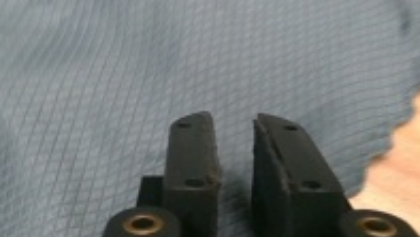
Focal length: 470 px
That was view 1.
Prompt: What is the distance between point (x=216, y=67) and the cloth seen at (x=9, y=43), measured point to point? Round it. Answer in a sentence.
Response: They're about 6 cm apart.

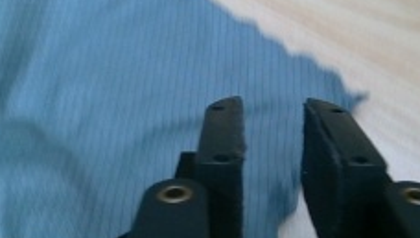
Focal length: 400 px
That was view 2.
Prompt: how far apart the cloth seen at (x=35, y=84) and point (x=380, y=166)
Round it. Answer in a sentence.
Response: My estimate is 13 cm.

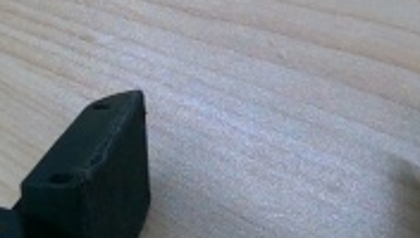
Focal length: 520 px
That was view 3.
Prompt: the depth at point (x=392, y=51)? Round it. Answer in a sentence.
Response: It's about 12 cm away.

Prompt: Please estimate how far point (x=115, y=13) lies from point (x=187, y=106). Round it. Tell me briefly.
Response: Somewhere around 3 cm.

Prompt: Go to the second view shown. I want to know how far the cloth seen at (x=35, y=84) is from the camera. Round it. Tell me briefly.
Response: Estimated at 16 cm.

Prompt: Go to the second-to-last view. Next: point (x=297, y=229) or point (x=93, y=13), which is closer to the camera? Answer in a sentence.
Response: Point (x=297, y=229) sits closer.

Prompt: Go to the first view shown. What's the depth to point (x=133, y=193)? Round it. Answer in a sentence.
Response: The camera is 11 cm from point (x=133, y=193).

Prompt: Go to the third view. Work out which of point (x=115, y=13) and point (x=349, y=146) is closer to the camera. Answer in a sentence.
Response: Point (x=349, y=146) is nearer.

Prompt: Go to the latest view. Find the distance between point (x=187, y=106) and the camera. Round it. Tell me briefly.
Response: About 12 cm.

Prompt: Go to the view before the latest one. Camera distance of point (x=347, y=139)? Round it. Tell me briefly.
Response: Looks like 8 cm.

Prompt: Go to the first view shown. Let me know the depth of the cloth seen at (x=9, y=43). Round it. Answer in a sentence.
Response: I'd say 14 cm.

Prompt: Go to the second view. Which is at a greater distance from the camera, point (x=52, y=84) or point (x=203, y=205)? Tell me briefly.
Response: Point (x=52, y=84), by depth.

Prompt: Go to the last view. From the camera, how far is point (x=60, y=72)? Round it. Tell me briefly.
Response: 12 cm or so.

